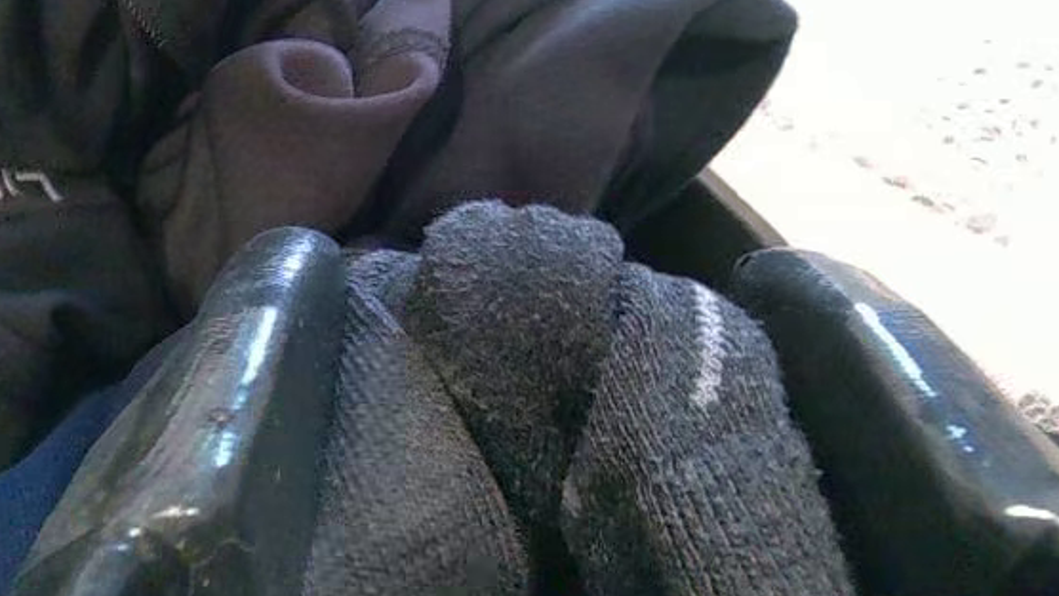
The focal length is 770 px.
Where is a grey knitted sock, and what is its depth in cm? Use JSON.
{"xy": [698, 522], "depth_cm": 6.1}
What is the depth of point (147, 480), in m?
0.056
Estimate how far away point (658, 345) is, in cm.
7.5
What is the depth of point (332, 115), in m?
0.136
